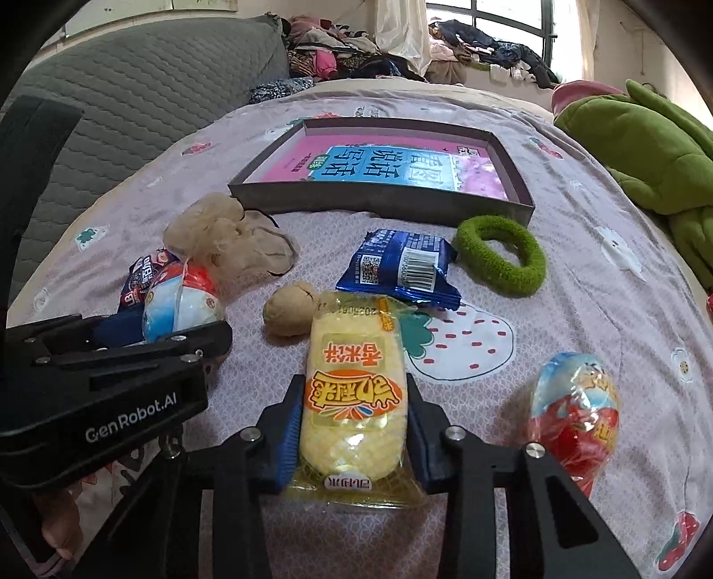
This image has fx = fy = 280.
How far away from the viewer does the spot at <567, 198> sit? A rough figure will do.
That's 25 centimeters.
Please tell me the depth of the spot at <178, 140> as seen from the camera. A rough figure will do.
Its depth is about 58 centimeters.
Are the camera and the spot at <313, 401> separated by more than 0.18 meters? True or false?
False.
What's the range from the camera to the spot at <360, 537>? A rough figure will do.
About 8 centimeters.
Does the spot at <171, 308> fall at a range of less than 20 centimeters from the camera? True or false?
True.
